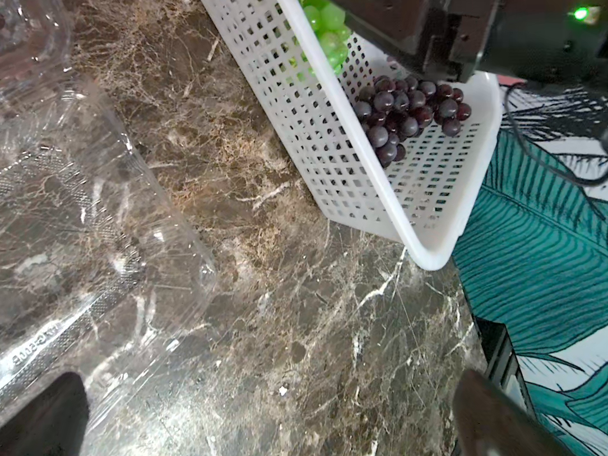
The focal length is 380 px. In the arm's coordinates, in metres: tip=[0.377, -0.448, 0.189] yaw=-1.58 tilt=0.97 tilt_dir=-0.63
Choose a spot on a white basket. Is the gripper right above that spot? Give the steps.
White basket: at (434, 190)
Going straight down, the gripper lands at: (82, 332)
Error right in the picture ≈ 0.262 m
Error up in the picture ≈ 0.102 m
Picture right, in the arm's axes = (cos(yaw), sin(yaw)) = (cos(-1.58), sin(-1.58)) = (-0.009, -1.000)
Picture up, in the arm's axes = (-sin(yaw), cos(yaw)) = (1.000, -0.009)
Move = error right × picture right + error up × picture up = 0.262 × (-0.009, -1.000) + 0.102 × (1.000, -0.009) = (0.100, -0.263) m
Target = tip + move = (0.377, -0.448) + (0.100, -0.263) = (0.477, -0.711) m
Length of the move = √(0.100² + (-0.263)²) = 0.281 m
Lined up (within 0.02 m)? 0.281 ≥ 0.02, so no
